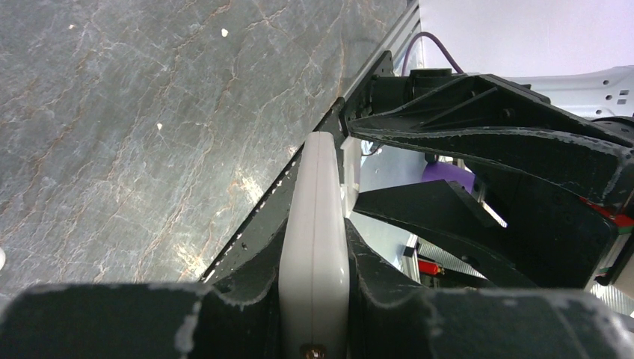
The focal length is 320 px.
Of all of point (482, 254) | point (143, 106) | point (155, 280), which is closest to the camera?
point (482, 254)

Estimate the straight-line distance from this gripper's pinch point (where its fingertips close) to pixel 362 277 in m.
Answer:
0.072

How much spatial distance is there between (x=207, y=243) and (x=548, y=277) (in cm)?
24.6

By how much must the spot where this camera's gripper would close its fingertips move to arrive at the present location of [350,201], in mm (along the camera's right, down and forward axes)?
(19, -6, 48)

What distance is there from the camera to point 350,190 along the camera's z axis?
19.7 cm

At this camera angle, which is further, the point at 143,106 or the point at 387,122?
the point at 143,106

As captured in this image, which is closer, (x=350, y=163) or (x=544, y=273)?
(x=544, y=273)

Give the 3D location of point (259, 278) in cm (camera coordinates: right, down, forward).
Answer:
(-1.5, 2.4, 7.8)

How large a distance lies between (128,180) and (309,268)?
7.46 inches

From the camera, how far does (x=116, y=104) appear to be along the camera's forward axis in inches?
7.94

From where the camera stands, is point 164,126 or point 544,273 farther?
point 164,126

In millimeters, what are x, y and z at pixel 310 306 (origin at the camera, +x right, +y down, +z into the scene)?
(-3, 29, 74)

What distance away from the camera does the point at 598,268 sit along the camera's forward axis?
134 mm

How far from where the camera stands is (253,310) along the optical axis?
1.94 inches

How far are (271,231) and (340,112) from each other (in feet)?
0.642

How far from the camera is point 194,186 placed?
0.860 feet

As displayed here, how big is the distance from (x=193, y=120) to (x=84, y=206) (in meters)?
0.096

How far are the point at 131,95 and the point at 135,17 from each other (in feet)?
0.162

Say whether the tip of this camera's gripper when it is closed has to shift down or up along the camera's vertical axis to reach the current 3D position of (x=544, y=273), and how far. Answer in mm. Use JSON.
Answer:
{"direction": "down", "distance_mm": 26}

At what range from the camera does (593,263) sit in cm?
13.4

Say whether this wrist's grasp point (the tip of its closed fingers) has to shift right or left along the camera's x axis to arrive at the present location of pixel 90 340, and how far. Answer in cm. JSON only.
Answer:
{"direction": "left", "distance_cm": 2.0}

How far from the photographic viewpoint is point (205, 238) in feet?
0.916

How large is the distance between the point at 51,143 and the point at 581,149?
0.251 m

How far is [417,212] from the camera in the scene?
0.195 meters

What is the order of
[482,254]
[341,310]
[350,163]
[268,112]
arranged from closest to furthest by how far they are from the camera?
[341,310] → [482,254] → [350,163] → [268,112]

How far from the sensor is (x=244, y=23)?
0.282m

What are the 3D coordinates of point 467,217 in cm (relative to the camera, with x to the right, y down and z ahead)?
(8.6, 2.2, 18.9)
